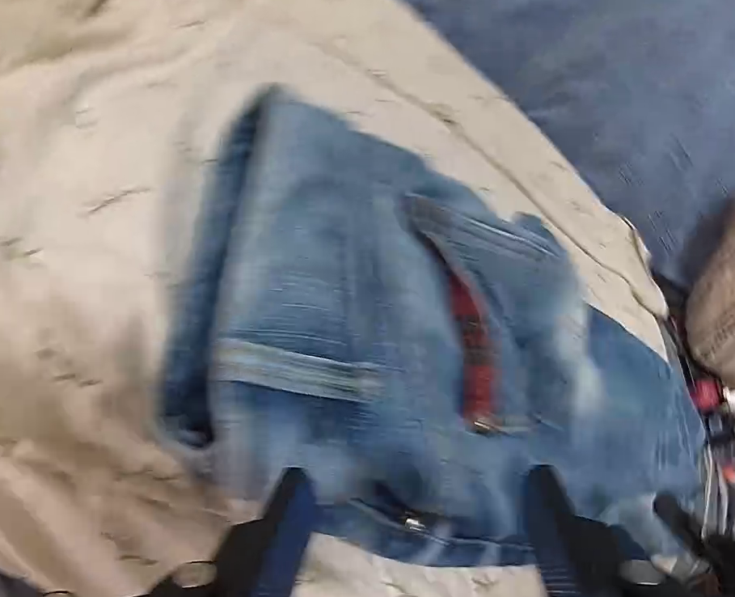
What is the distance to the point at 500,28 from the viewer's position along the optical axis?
50.0 centimetres

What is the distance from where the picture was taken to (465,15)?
1.572ft

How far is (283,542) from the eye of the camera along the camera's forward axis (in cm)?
8.5

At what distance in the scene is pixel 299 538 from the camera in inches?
3.62

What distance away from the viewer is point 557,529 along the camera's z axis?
0.280 ft

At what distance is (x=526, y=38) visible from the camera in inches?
20.36

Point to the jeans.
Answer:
(380, 323)
